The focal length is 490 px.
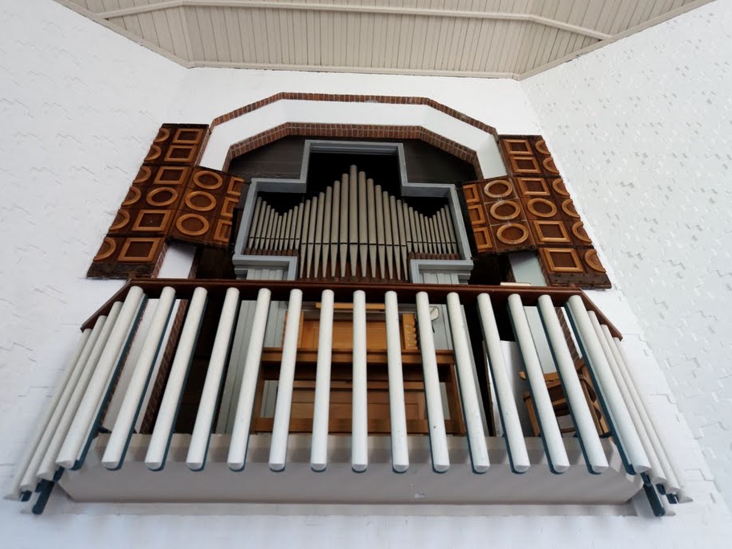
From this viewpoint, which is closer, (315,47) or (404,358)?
(404,358)

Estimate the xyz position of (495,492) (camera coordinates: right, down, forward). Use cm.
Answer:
(58, 98, 220)

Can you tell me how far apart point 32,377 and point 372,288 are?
1911 mm

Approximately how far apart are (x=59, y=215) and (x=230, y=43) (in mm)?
3013

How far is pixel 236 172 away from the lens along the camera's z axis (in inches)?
182

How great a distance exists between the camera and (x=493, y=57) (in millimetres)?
5456

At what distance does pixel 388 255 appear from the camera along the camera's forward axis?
3806mm

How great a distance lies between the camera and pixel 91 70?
4.21 meters

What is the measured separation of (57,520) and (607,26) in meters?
6.26

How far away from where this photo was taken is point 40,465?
6.32ft

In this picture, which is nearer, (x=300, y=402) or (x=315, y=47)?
(x=300, y=402)

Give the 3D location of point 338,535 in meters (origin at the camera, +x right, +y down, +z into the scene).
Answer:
(-0.12, 1.15, 2.14)

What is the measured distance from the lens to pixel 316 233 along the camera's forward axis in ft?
13.1

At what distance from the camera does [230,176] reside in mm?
4152

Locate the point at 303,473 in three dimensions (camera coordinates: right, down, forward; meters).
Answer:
(-0.27, 0.85, 2.06)

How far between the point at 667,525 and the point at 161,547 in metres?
2.26

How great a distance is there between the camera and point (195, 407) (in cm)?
314

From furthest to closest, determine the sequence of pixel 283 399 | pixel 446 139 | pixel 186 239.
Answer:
pixel 446 139
pixel 186 239
pixel 283 399

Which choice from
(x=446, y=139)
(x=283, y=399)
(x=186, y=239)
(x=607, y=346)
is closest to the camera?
(x=283, y=399)

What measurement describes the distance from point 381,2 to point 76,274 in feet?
13.4

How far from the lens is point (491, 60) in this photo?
18.0 feet

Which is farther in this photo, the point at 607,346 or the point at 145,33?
the point at 145,33

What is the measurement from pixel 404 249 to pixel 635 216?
172cm
